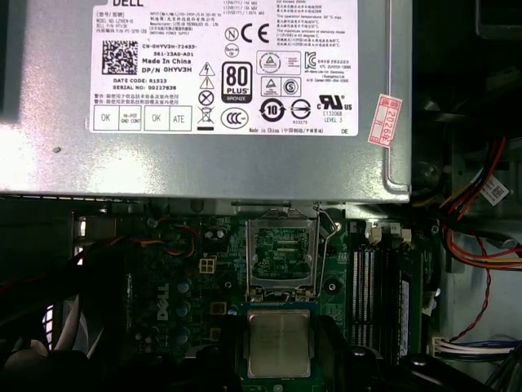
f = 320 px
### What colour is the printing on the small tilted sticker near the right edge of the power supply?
Red on a pale background

### Estimate the camera's range to the red sticker @ (383, 120). I need it in millimetres.
94 mm

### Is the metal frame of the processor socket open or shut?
The metal frame is swung open.

### Which is further off, the white label @ (224, 69) or the cpu @ (279, 345)?
the cpu

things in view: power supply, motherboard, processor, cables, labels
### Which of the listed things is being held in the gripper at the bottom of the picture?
Processor

### How far does the red sticker @ (383, 120) extend at its longest? I need it in millimetres.
15 mm

